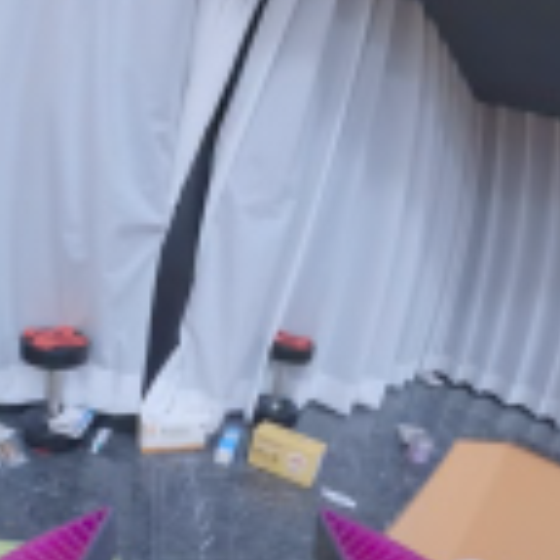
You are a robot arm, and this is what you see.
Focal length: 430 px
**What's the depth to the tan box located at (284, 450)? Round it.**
It's 96cm away.

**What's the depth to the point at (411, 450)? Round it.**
It's 121cm away.

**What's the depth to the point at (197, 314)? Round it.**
It's 101cm away.

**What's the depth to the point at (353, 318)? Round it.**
It's 138cm away.

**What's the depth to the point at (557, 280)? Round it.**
It's 183cm away.

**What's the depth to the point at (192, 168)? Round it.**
It's 94cm away.

